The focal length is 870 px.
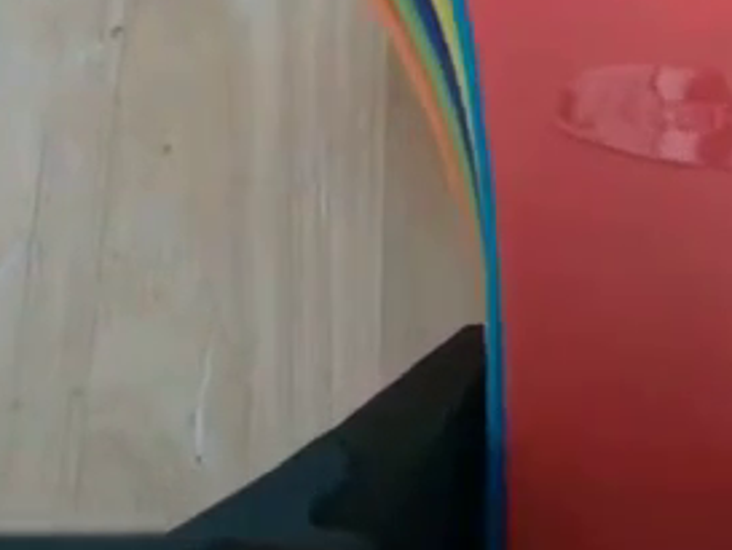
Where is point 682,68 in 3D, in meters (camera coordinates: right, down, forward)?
(0.026, -0.017, 0.068)

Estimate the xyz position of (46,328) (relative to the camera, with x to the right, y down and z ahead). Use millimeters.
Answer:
(-48, 8, 150)

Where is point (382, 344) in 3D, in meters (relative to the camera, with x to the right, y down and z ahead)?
(0.003, 0.011, 0.141)

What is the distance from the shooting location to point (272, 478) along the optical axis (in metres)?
0.07

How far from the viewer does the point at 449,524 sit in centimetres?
7.9

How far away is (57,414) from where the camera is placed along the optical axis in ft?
0.48

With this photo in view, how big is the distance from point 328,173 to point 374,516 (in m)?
0.09

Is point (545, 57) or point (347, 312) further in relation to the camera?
point (347, 312)

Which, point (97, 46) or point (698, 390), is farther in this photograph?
point (97, 46)

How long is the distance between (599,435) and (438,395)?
18 millimetres

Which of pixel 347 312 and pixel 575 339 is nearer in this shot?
pixel 575 339

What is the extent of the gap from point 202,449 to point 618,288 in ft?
0.29

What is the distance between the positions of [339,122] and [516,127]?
7.9 cm

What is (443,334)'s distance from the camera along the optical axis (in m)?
0.14

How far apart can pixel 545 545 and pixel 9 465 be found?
0.327 feet

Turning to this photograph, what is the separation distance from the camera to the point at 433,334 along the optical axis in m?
0.14

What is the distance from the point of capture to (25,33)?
15.8 cm

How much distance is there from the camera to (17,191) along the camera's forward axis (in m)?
0.15

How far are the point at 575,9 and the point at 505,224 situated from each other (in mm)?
19

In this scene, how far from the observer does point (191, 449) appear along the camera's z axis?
0.470 feet

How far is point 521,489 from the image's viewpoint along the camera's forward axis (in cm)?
7.4
